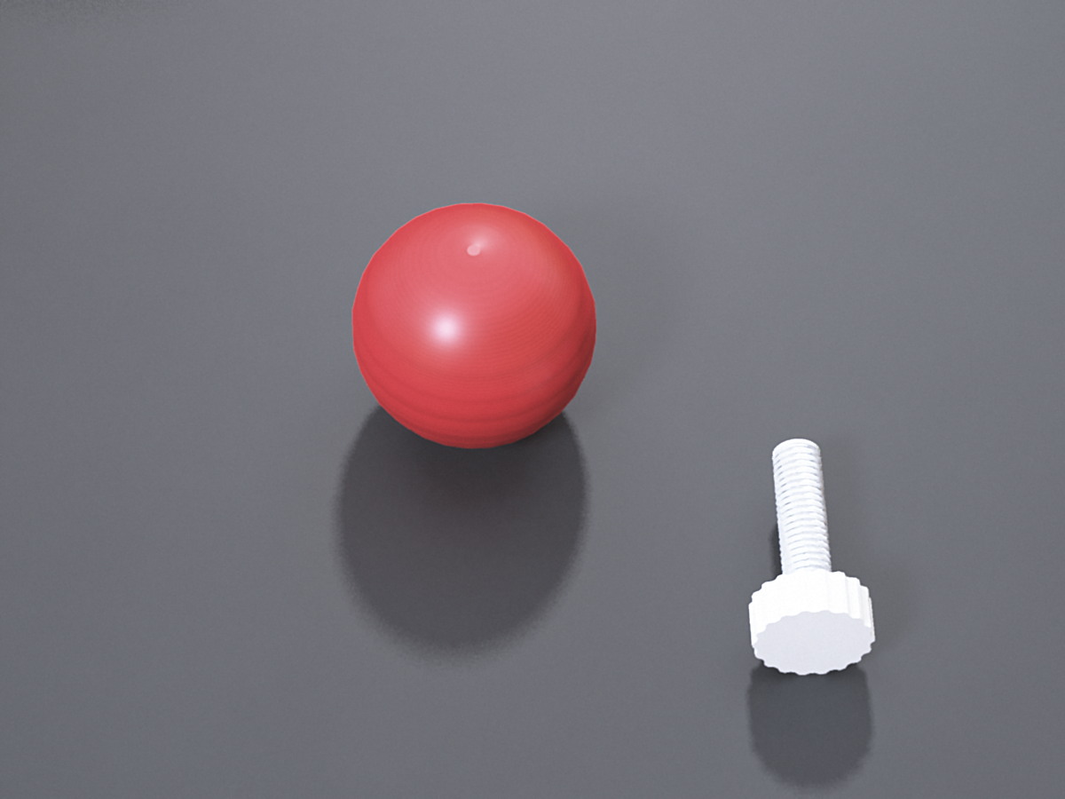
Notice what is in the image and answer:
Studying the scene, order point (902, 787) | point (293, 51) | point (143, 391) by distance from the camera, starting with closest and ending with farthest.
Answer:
point (902, 787), point (143, 391), point (293, 51)

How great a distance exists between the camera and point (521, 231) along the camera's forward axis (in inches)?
25.55

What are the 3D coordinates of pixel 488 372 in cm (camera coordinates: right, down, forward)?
(-0.7, -0.4, 64.2)

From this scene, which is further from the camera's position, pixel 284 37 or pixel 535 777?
pixel 284 37

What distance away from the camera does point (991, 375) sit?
679mm

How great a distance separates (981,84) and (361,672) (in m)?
0.162

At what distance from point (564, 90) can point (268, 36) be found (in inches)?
2.12

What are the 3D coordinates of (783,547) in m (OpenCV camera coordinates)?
(0.040, 0.024, 0.647)

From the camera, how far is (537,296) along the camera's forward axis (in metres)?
0.643

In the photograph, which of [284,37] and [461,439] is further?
[284,37]

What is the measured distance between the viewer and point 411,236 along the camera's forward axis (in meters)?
0.650

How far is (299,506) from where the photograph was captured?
0.663 metres

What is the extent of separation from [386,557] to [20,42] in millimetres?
128

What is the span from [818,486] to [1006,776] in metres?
0.056

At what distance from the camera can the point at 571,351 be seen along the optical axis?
648mm

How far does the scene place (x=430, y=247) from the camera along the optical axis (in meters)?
0.646

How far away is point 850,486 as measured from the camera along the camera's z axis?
2.185ft

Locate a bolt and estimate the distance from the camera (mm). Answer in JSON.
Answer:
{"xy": [807, 592], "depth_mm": 631}
